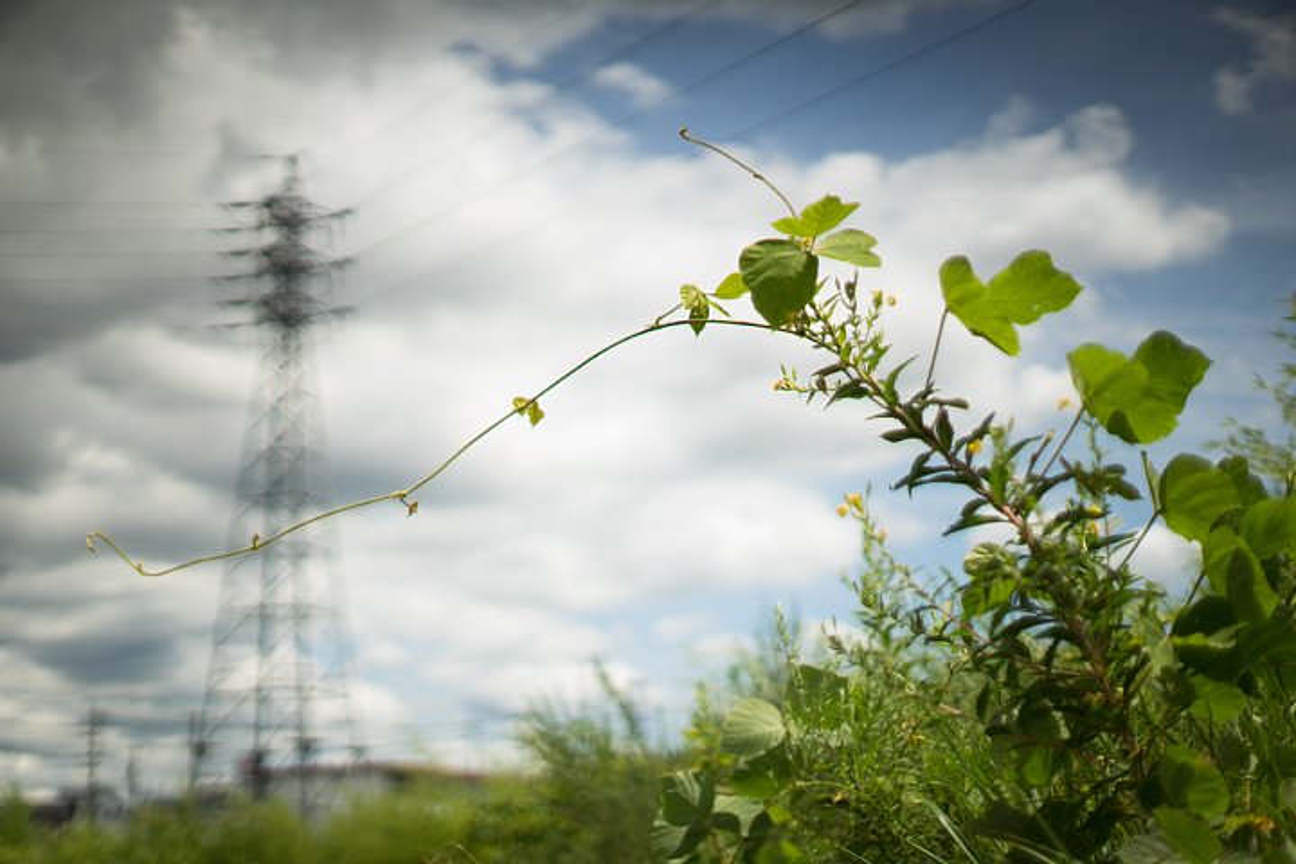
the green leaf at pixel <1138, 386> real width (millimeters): 79
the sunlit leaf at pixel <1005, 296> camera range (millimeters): 930
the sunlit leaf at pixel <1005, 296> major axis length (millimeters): 83
